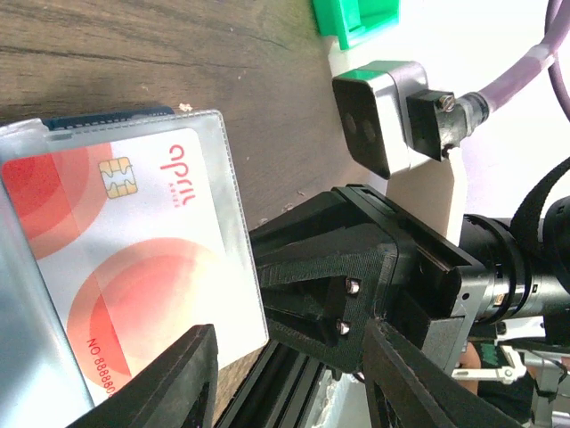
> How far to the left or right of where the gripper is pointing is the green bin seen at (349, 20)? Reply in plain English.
The left/right gap between the gripper fingers and the green bin seen at (349, 20) measures 58 millimeters to the right.
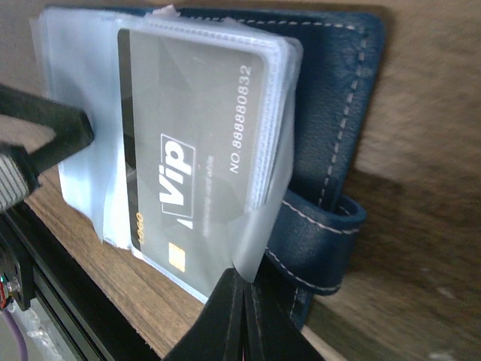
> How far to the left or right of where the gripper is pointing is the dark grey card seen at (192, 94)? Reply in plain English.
The left/right gap between the gripper fingers and the dark grey card seen at (192, 94) measures 14 millimeters to the left.
